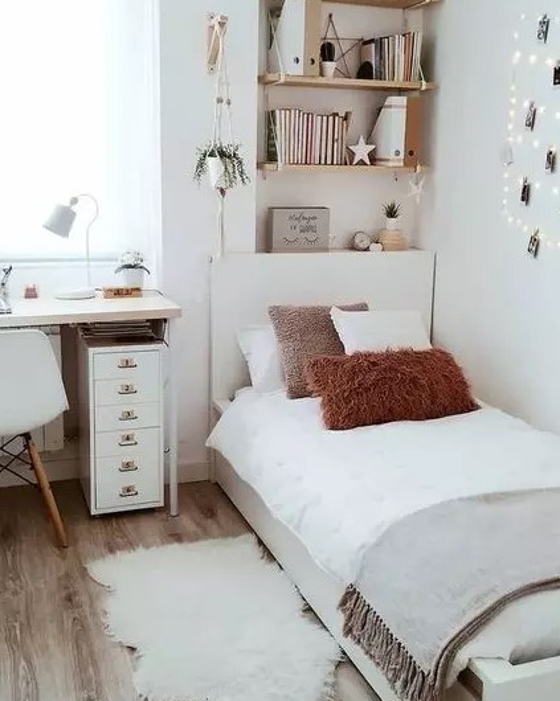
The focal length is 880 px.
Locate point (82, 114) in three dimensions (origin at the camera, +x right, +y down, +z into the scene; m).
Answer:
(-0.85, -1.02, 3.78)

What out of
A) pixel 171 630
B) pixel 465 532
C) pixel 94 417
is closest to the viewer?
pixel 465 532

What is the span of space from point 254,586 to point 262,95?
7.17 feet

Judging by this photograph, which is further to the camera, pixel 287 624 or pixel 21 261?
pixel 21 261

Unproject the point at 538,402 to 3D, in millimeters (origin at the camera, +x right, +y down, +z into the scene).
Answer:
(1014, 205, 3478)

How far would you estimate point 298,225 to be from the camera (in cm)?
403

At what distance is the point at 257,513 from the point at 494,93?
76.9 inches

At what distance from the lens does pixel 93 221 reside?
12.6 feet

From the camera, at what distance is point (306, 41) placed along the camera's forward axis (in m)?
3.77

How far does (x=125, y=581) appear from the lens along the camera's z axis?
119 inches

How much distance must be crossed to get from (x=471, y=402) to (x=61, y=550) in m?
1.63

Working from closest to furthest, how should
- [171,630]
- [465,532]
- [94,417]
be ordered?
1. [465,532]
2. [171,630]
3. [94,417]

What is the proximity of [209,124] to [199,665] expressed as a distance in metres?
2.22

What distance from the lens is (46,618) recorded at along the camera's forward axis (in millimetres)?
2806

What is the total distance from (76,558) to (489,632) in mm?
1729

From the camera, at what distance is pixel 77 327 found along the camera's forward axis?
378cm

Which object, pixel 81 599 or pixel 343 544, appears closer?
pixel 343 544

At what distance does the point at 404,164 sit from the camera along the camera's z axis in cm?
402

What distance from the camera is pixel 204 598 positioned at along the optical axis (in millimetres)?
2890

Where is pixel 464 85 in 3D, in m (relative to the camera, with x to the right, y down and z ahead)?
(0.81, -1.16, 3.81)

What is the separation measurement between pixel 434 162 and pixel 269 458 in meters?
1.76

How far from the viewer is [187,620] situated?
2.75 meters

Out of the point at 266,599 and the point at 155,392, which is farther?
the point at 155,392
